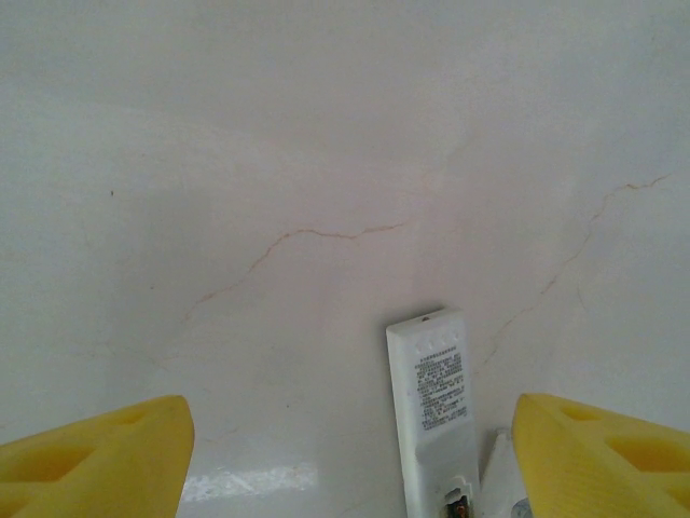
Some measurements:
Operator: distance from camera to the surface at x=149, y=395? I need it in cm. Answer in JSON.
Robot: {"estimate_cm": 20.1}
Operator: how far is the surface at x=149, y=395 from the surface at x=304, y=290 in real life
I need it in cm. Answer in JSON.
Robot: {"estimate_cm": 9.0}
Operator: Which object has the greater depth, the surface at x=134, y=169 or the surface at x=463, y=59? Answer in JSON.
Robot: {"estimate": "surface at x=463, y=59"}
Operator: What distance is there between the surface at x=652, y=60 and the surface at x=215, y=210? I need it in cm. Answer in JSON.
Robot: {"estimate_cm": 32.0}
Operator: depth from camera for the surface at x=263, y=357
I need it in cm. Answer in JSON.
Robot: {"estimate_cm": 22.0}
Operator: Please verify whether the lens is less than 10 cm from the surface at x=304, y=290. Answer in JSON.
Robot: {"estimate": false}
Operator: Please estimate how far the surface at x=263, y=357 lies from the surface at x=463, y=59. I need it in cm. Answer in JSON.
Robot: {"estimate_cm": 20.0}
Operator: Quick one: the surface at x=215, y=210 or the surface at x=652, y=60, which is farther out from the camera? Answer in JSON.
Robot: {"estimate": "surface at x=652, y=60"}
